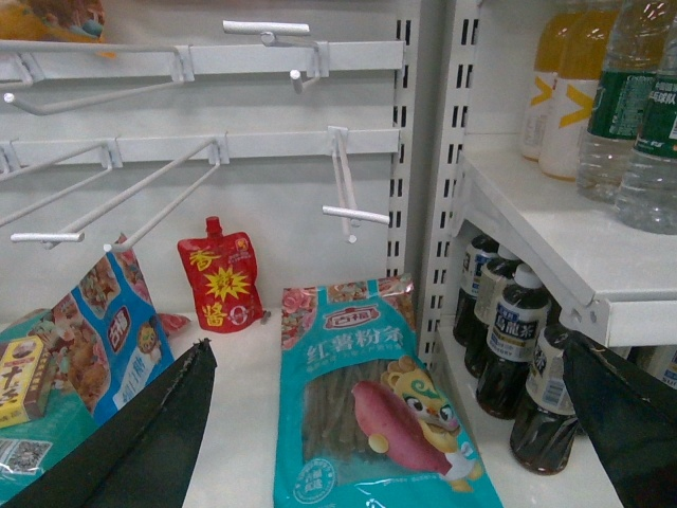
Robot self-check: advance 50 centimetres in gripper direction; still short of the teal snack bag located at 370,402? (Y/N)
N

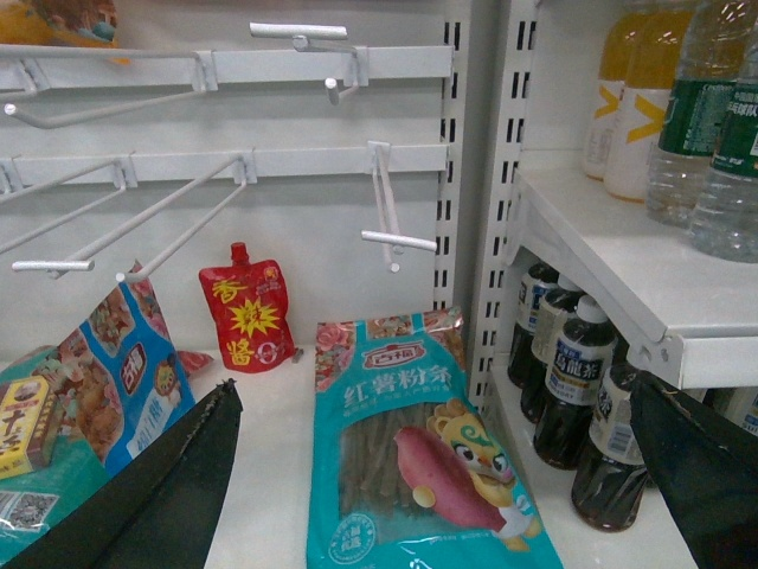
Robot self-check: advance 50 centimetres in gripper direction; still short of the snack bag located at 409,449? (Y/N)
N

